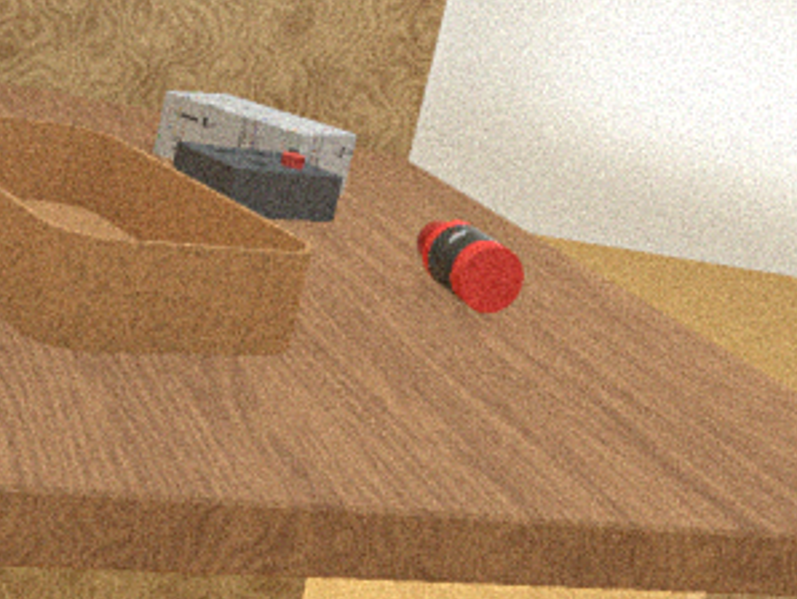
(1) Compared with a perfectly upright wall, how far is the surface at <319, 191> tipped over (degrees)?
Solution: Approximately 1°.
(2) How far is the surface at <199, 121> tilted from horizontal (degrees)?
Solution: Approximately 90°.
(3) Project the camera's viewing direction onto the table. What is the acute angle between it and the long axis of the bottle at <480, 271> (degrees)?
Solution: Approximately 24°.
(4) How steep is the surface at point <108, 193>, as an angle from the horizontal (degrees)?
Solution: Approximately 90°.
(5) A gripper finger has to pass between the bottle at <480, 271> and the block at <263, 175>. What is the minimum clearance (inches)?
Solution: Approximately 4.5 in.
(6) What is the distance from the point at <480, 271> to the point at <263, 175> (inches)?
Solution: Approximately 8.0 in.
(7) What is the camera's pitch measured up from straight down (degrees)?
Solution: Approximately 77°.
